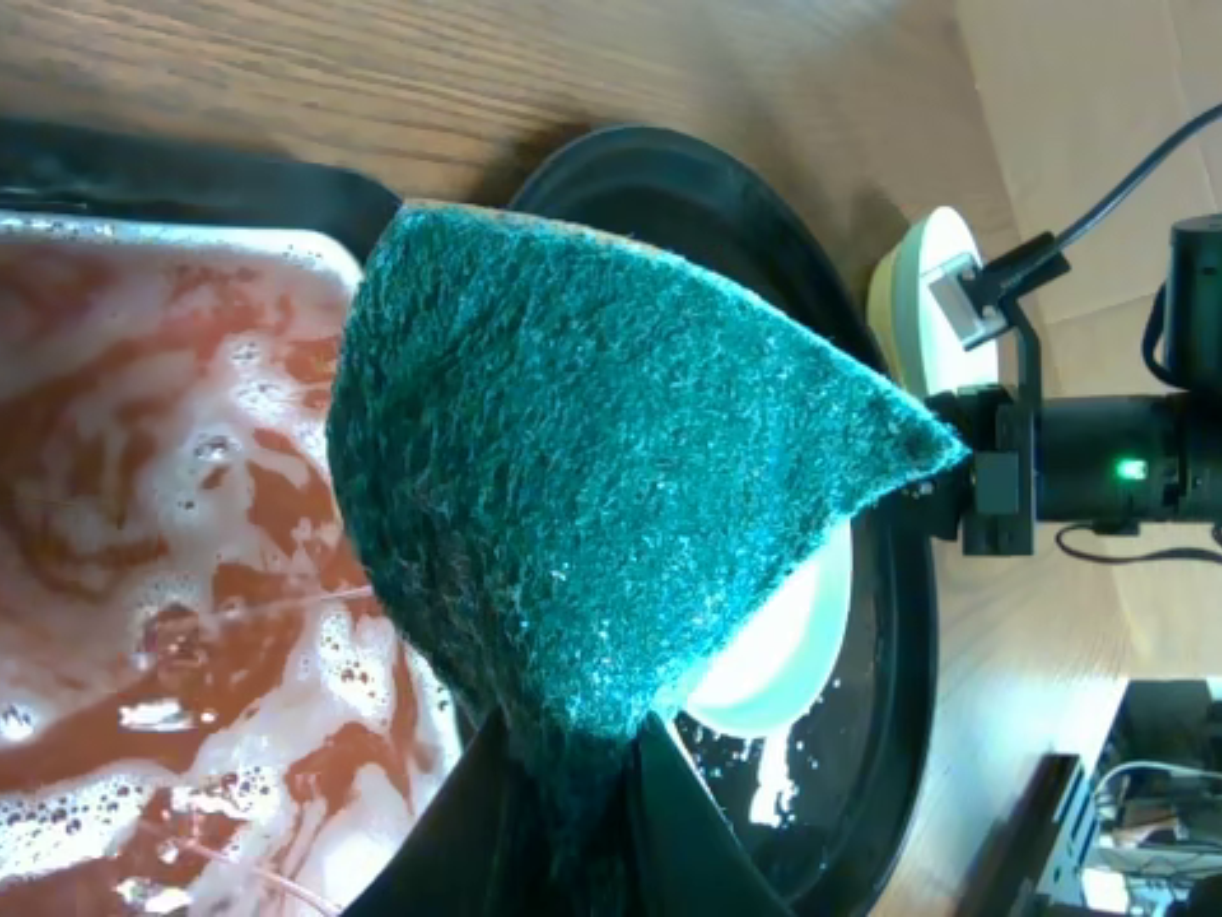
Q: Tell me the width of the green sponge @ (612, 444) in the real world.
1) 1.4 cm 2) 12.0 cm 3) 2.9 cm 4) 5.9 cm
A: 4
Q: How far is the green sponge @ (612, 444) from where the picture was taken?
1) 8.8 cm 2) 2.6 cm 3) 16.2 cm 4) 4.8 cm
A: 1
